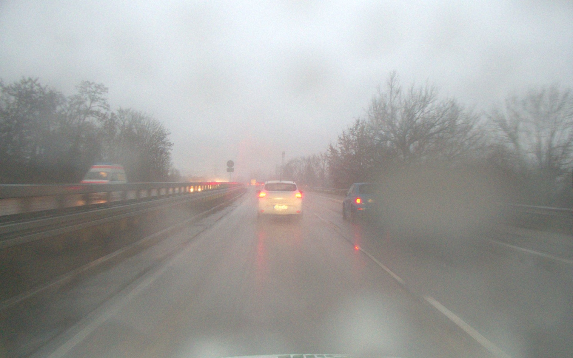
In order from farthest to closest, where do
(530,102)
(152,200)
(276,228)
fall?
(530,102), (276,228), (152,200)

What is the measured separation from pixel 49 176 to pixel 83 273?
42704mm

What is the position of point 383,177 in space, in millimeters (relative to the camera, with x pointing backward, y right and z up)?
(-18085, 3464, -30)

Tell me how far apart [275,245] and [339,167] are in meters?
3.69

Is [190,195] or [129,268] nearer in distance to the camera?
[129,268]

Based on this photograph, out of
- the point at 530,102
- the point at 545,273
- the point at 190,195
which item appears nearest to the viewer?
the point at 545,273

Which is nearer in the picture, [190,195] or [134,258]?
[134,258]

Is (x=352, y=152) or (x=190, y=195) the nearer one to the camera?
(x=352, y=152)

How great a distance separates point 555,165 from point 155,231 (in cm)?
2463

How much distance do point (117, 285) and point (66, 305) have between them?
859 mm

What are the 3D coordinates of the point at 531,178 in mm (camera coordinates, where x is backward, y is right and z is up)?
(-28999, 14487, -116)

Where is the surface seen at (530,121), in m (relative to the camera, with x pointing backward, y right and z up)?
(-26.77, 13.29, 2.87)

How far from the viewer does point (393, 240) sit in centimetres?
1784

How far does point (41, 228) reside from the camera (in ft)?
24.3

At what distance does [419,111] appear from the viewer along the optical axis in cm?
4645

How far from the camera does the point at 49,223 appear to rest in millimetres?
7826

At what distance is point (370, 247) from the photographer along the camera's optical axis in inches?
707

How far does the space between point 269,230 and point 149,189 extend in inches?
170

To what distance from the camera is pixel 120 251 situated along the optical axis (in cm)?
953

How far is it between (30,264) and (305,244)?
10.3m

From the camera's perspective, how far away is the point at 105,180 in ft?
110

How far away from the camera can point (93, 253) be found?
9.05 metres

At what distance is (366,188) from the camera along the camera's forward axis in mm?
18037
